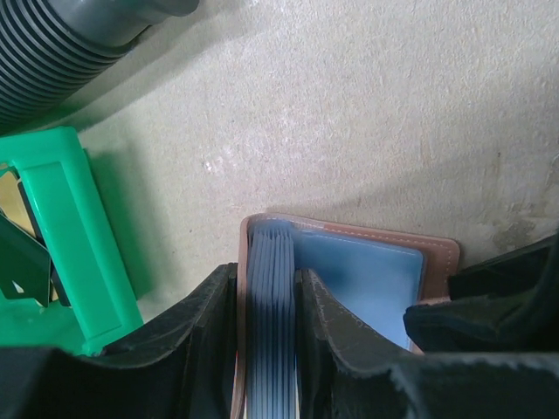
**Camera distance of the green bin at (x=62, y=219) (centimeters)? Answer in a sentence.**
The green bin at (x=62, y=219) appears at a camera distance of 18 centimeters.

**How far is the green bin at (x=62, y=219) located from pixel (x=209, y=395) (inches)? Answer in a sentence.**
The estimated distance from pixel (x=209, y=395) to the green bin at (x=62, y=219) is 6 inches.

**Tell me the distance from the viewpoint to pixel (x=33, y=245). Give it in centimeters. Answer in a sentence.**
Seen from the camera, pixel (x=33, y=245) lies at a depth of 24 centimeters.

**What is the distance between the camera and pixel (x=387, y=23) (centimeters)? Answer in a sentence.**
The range from the camera to pixel (x=387, y=23) is 14 centimeters.

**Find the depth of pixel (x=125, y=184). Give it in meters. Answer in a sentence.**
Relative to the camera, pixel (x=125, y=184) sits at a depth of 0.22 meters.

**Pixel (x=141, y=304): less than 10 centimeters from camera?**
No

